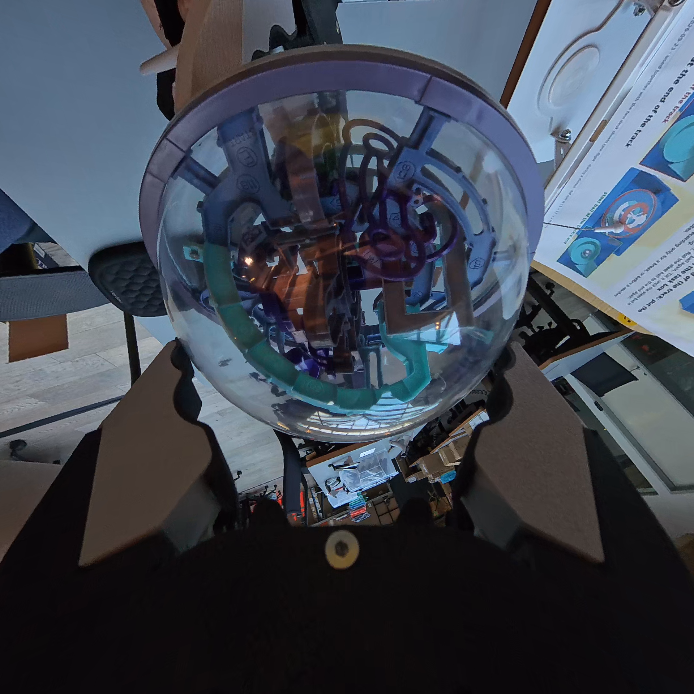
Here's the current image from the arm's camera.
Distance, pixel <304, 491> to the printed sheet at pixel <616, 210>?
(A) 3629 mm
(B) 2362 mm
A
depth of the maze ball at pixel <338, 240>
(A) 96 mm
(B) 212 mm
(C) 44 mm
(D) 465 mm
A
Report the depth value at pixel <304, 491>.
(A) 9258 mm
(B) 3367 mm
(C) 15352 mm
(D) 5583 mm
B
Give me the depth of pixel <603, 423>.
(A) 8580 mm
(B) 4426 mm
B
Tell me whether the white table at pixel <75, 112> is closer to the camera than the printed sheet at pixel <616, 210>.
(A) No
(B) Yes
B
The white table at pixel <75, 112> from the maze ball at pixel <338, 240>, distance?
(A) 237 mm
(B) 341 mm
B
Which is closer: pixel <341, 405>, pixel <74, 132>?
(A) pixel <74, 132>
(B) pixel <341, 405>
B
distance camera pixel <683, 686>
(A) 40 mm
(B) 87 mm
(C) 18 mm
A
